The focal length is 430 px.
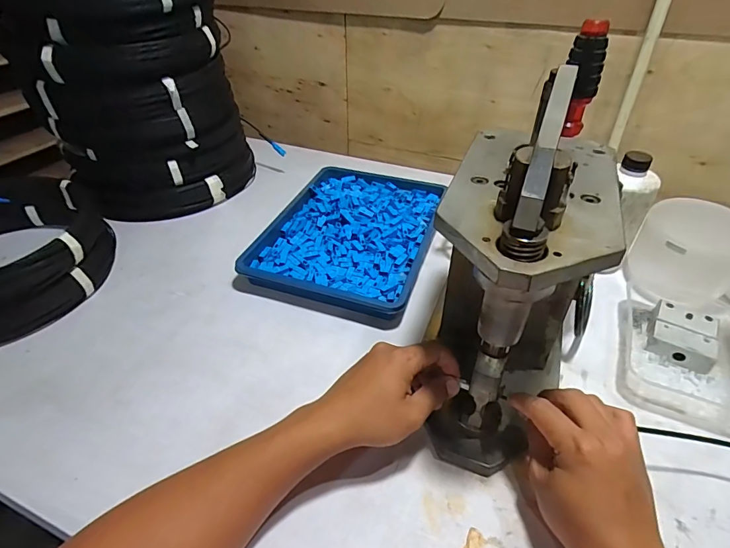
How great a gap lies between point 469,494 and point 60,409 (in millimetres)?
420

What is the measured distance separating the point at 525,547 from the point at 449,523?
0.202ft

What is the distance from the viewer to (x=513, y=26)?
743 millimetres

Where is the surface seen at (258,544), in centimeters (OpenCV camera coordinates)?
(-8.6, 21.7, 34.3)

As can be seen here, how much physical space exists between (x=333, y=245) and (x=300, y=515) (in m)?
0.372

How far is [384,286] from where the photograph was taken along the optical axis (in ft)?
1.858

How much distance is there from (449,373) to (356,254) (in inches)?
10.67

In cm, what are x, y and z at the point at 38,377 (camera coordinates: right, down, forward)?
(-35.7, 11.3, 46.7)

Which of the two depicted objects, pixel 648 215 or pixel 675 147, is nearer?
pixel 648 215

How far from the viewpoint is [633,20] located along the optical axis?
677 millimetres

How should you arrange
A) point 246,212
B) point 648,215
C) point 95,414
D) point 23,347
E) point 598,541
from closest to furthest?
1. point 598,541
2. point 95,414
3. point 23,347
4. point 648,215
5. point 246,212

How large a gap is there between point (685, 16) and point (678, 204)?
0.317 meters

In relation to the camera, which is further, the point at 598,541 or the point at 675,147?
the point at 675,147

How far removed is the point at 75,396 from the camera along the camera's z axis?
453 millimetres

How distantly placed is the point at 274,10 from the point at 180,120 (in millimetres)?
399

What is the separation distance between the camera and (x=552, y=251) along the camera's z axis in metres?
0.292

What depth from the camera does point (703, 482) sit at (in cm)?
39.1

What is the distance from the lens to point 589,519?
0.299 metres

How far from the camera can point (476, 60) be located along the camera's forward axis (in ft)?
2.617

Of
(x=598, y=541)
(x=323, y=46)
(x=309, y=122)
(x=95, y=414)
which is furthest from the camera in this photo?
(x=309, y=122)

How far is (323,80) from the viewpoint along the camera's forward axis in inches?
36.73

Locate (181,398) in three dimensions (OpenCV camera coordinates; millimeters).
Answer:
(-196, 133, 456)

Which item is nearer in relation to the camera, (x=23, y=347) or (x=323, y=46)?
(x=23, y=347)
